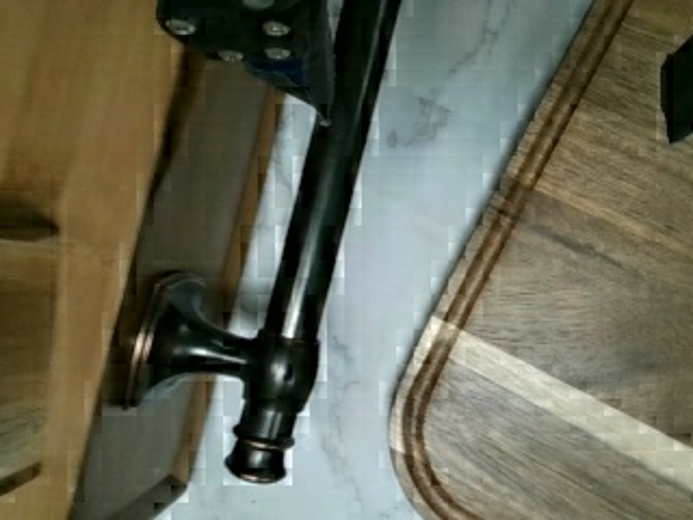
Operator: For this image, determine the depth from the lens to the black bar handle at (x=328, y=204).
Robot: 25 centimetres.
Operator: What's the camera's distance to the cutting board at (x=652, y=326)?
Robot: Looks like 30 centimetres.
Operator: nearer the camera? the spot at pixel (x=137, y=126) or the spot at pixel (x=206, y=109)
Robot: The spot at pixel (x=137, y=126) is closer to the camera.
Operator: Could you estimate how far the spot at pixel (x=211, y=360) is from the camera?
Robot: It's 25 centimetres away.
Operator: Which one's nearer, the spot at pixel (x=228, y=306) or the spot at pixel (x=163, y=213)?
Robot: The spot at pixel (x=163, y=213) is nearer the lens.
